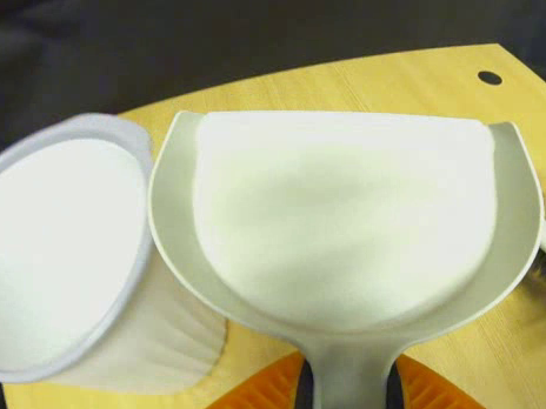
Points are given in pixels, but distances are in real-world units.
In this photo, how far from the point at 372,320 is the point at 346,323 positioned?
1.1 cm

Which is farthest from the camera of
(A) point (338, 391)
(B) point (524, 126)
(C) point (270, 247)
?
(B) point (524, 126)

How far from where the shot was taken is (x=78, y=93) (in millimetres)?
421

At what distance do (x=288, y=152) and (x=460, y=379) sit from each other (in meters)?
0.23

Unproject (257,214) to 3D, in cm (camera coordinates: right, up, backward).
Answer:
(-0.7, -0.5, -16.9)

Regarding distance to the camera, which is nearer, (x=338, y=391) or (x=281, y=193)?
(x=338, y=391)

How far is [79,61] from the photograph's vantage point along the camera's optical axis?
1.242ft

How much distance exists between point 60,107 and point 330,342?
0.47 meters

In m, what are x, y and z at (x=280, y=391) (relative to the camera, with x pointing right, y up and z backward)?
(0.000, -0.067, -0.106)

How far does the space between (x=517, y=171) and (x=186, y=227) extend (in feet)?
0.51

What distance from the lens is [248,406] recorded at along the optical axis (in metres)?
0.10

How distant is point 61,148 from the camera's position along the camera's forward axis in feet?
0.70

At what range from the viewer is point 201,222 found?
170 mm

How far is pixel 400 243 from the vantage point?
154mm

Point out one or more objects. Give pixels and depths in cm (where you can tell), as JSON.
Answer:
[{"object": "bin", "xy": [48, 257]}, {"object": "dustpan", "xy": [344, 220], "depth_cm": 16.3}]

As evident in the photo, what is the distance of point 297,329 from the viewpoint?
0.14m

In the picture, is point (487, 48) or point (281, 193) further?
point (487, 48)

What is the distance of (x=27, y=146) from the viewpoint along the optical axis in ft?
0.70
